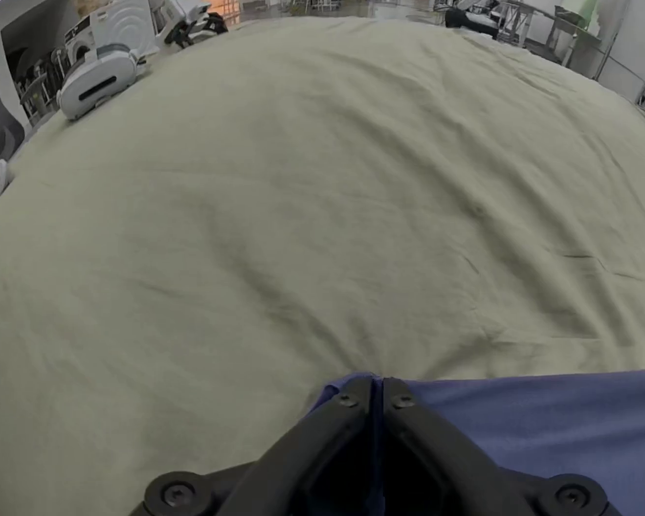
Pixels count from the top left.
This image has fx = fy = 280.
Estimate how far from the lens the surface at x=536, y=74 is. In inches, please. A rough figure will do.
Roughly 13in from the viewpoint.
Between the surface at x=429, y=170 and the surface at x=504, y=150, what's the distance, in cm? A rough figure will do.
Approximately 8cm.
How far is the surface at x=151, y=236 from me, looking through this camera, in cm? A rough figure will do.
About 15cm.
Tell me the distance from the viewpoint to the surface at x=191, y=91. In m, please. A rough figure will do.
The camera is 0.28m from the surface at x=191, y=91.
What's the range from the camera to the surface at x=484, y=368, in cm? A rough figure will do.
It's 9cm away.
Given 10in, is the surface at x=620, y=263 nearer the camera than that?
Yes.
